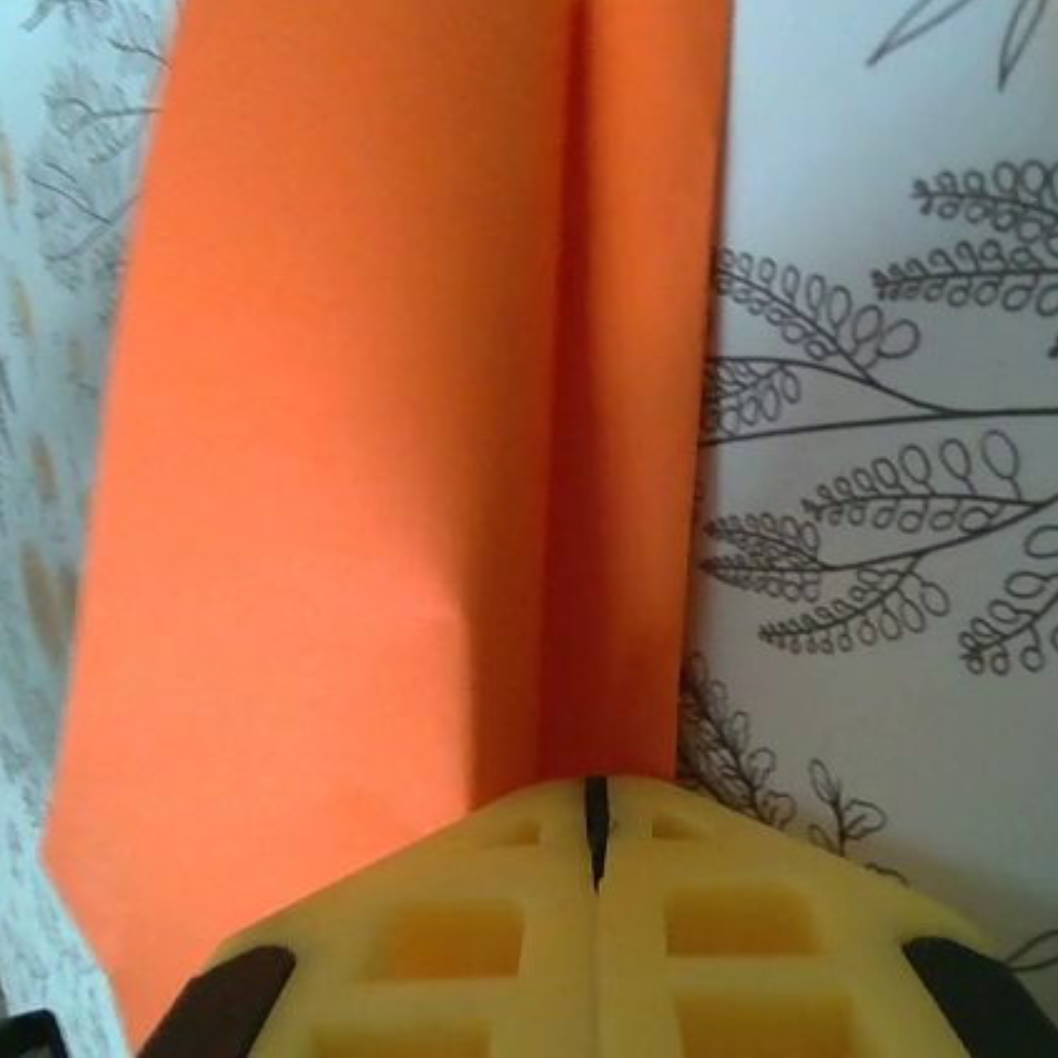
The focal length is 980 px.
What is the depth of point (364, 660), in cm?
8.4
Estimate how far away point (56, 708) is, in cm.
31.1
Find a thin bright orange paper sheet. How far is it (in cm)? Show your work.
Position in the image: (384, 600)
Edge pixels: (106, 426), (693, 473)
Size in pixels = sqrt((693 - 106)**2 + (473 - 426)**2) = 589 px
Physical size ~ 5.1 cm
Distance from the camera = focal length * physical size / size in pixels = 980 * 5.1 / 589 = 8.5 cm
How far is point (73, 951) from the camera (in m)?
0.371
